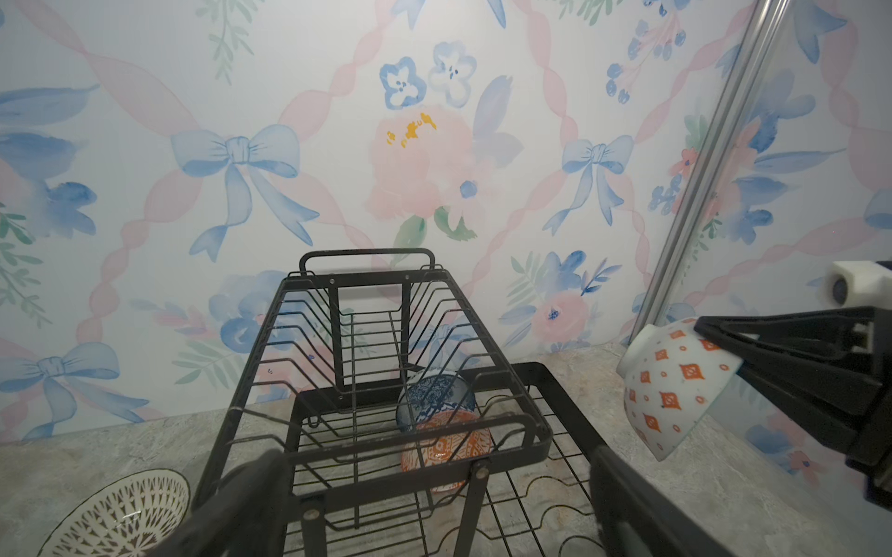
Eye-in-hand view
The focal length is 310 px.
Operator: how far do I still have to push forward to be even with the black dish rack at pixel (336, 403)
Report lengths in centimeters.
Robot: 29.4 cm
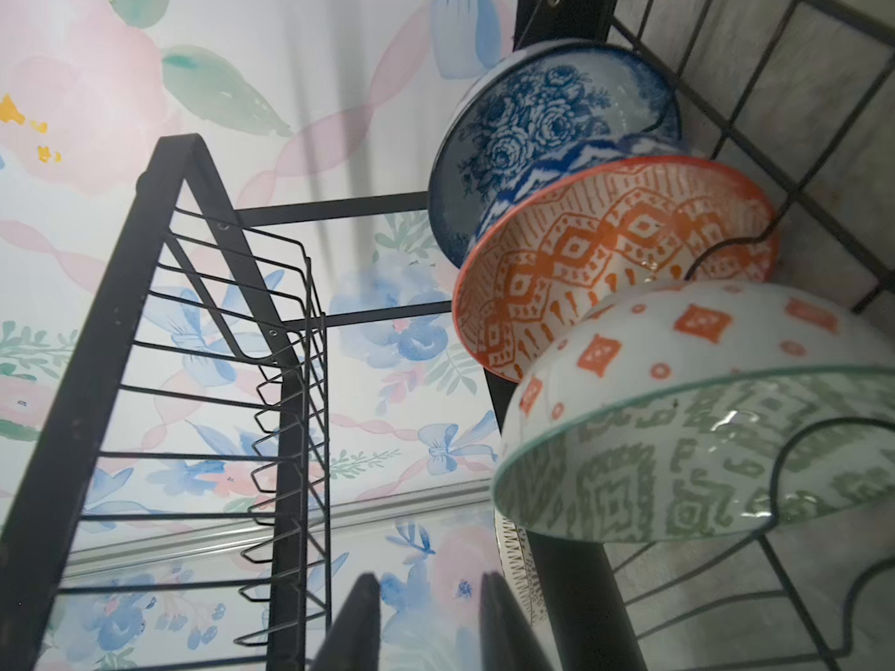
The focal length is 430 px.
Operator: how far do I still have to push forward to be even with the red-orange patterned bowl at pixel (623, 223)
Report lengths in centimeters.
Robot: 13.3 cm
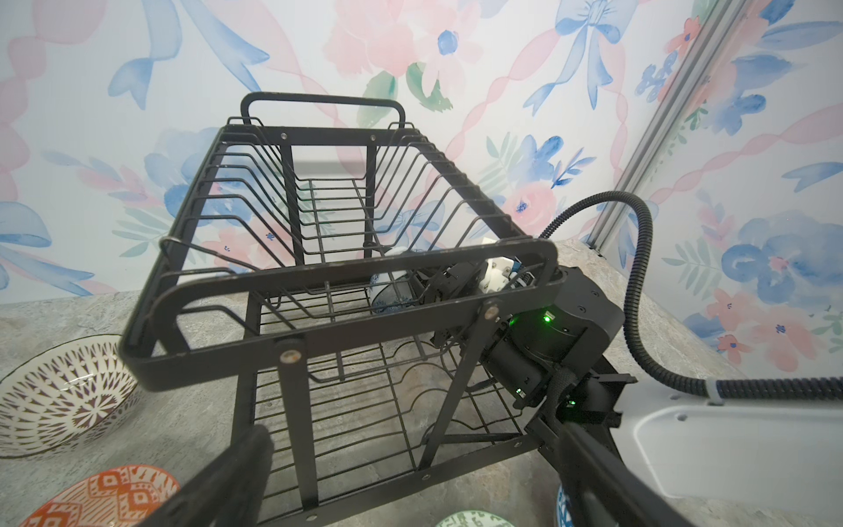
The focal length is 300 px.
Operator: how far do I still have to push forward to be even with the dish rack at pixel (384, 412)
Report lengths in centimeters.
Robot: 18.3 cm
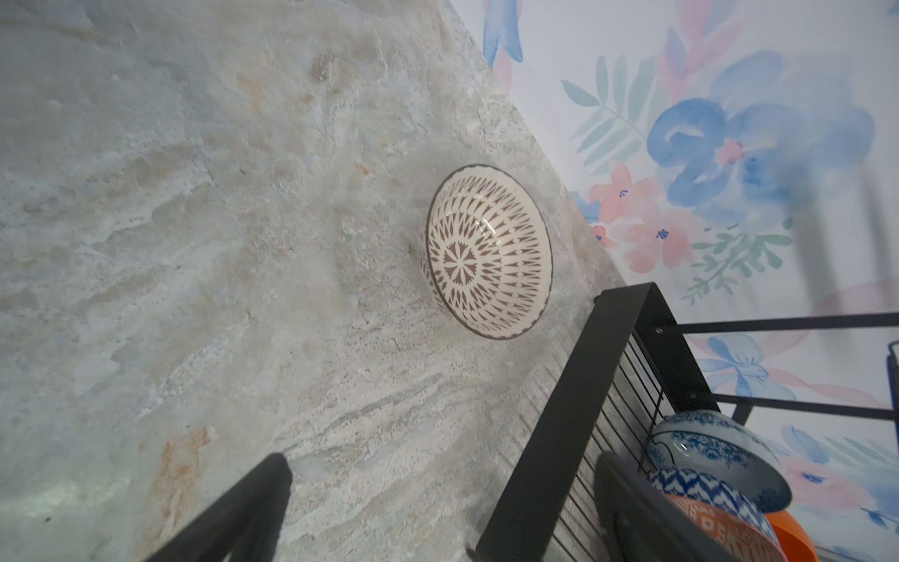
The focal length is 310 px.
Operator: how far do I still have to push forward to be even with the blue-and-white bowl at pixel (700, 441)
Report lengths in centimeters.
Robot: 15.3 cm
